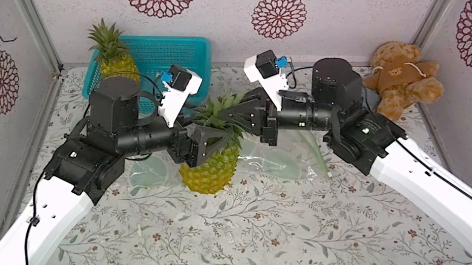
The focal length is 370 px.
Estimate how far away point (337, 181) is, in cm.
97.6
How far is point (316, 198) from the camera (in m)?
0.940
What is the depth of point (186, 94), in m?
0.580
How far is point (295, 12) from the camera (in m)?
1.138
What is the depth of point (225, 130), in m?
0.624
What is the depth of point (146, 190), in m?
0.957
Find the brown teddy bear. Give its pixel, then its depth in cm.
(405, 80), 107.5 cm
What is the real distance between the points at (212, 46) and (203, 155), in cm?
67.9
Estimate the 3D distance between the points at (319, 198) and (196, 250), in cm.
33.3
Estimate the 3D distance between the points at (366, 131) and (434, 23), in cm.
78.5
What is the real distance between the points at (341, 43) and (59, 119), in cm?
92.7
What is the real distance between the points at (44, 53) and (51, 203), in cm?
86.1
